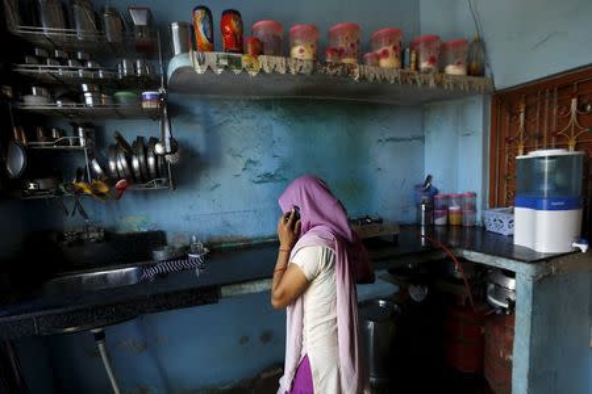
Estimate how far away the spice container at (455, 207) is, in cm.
206.2
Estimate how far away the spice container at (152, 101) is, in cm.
135.9
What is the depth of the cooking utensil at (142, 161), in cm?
147.7
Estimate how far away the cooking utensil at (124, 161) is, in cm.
144.3
